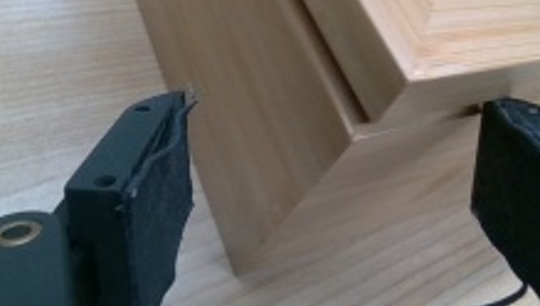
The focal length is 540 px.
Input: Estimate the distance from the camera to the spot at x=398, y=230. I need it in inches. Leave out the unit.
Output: 7
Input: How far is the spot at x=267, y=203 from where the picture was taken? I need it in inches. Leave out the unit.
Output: 4
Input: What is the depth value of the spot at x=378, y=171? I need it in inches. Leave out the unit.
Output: 4
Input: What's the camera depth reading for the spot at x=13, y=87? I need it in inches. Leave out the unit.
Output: 6
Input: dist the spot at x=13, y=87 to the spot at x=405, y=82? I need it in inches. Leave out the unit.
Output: 5
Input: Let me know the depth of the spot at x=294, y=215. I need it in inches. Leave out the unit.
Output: 4
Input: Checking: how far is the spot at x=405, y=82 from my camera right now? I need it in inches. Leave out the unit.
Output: 3
